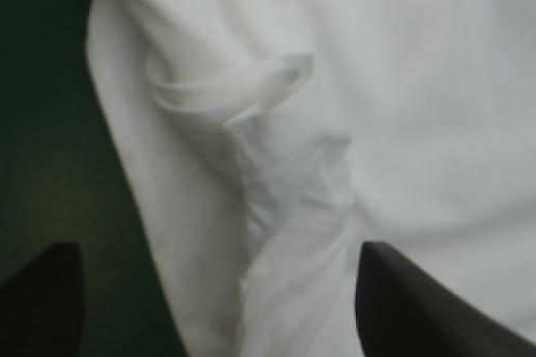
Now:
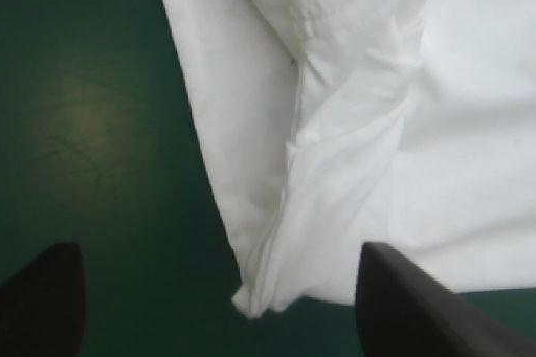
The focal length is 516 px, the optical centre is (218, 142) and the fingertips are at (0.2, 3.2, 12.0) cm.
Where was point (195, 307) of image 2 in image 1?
out of view
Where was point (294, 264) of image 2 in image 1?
out of view
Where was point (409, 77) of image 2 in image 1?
[343, 214]
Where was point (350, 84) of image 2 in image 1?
[290, 223]
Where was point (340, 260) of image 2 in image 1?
out of view
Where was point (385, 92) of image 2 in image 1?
[323, 228]
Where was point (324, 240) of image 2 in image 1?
out of view
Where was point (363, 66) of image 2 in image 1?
[300, 206]
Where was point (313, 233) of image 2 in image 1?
out of view
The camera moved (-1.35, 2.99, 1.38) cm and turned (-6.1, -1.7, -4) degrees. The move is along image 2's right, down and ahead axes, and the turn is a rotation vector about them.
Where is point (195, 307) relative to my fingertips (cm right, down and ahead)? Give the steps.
In image 1: out of view, so can't triangulate
Depth ≈ 22.4 cm
Right of the camera = (x − centre x) × depth / focal length = (195 − 218) × 22.4 / 516 = -1.0 cm
Down from the camera = (y − centre y) × depth / focal length = (307 − 142) × 22.4 / 516 = 7.2 cm
From the fingertips = (right, down, depth) − fingertips = (-1.0, 7.2, 22.4) − (0.2, 3.2, 12.0) = (-1.2, 4.0, 10.4) cm
Between the fingers? no
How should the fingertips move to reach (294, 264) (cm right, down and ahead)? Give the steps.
In image 1: out of view, so can't triangulate
Depth ≈ 17.7 cm
Right of the camera = (x − centre x) × depth / focal length = (294 − 218) × 17.7 / 516 = 2.6 cm
Down from the camera = (y − centre y) × depth / focal length = (264 − 142) × 17.7 / 516 = 4.2 cm
From the fingertips = (right, down, depth) − fingertips = (2.6, 4.2, 17.7) − (0.2, 3.2, 12.0) = (2.4, 1.0, 5.7) cm
Between the fingers? no
